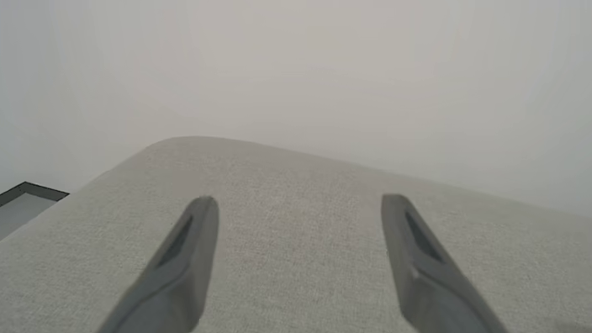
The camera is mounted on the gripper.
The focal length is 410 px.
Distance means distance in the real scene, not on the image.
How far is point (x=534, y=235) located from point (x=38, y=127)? Around 89.2 cm.
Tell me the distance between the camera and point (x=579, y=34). Around 53.7 cm.
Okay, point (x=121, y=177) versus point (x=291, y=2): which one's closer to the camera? Point (x=121, y=177).
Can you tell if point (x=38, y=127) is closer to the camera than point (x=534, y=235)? No.
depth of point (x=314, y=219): Around 38.0 cm.
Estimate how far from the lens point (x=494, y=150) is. Around 63.9 cm.
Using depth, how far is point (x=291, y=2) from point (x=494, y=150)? Around 38.8 cm.
